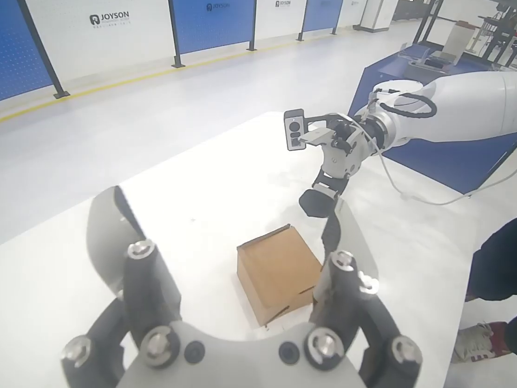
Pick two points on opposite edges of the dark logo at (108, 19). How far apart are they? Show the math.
Physical span ≈ 40.6 cm
Edges: (90, 22), (129, 17)
Span in the image = √((129 - 90)² + (22 - 17)²) = 39 px
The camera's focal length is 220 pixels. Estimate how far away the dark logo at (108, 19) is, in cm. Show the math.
Distance from the camera = focal length · physical span / span in the image = 220 · 40.6 / 39 = 229.0 cm
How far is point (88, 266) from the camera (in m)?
0.329
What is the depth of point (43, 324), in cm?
26.8
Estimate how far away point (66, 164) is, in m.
1.605
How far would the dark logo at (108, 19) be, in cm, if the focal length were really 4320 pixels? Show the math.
Distance from the camera = focal length · physical span / span in the image = 4320 · 40.6 / 39 = 4497.2 cm
